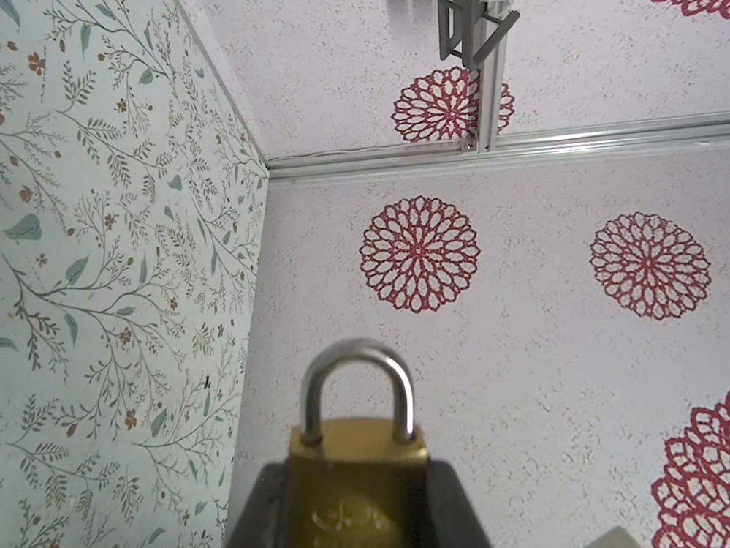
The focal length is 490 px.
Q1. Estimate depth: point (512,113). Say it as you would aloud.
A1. eighty-one centimetres

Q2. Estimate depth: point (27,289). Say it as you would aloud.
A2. thirty-seven centimetres

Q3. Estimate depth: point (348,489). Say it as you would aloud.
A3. eight centimetres

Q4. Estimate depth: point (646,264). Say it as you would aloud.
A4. seventy-seven centimetres

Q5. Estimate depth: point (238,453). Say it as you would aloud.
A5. seventy-nine centimetres

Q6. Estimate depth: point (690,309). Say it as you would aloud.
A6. seventy-three centimetres

